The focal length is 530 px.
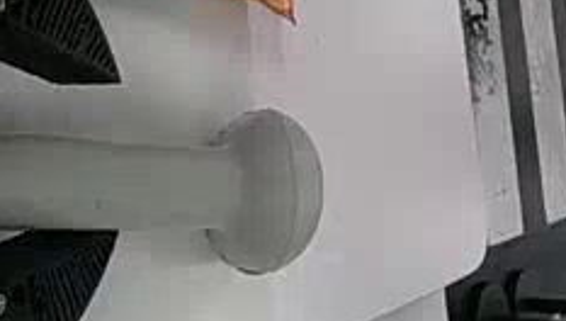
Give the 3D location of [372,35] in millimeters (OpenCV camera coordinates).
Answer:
(65, -91, 380)

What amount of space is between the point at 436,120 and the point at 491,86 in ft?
7.15

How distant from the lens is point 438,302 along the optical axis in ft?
1.61

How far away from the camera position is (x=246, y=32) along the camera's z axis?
29.2 cm

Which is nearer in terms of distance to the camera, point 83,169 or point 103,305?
point 83,169

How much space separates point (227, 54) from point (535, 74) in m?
2.96

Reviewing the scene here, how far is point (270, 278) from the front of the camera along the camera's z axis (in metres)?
0.29

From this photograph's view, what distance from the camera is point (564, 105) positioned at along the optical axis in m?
3.18

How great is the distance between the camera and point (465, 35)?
2269 millimetres

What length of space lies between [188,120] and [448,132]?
26.4 centimetres

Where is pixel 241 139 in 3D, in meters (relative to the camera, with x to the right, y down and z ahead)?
(-0.018, -0.009, 0.236)

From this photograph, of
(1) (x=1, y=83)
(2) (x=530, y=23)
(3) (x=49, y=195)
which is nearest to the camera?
(3) (x=49, y=195)

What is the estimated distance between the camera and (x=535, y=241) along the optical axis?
2634 millimetres

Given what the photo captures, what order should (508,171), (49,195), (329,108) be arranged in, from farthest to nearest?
(508,171) > (329,108) > (49,195)

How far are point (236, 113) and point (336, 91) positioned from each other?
3.50 inches

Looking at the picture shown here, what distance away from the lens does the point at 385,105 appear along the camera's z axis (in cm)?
38.4

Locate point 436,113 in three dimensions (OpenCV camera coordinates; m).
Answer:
(0.127, -0.039, 0.435)

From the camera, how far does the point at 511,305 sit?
7.648ft

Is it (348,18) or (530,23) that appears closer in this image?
(348,18)

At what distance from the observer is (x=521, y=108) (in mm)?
2665

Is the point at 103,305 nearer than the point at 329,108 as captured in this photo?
Yes

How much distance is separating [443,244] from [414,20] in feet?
0.60

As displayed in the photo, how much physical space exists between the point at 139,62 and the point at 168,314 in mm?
117
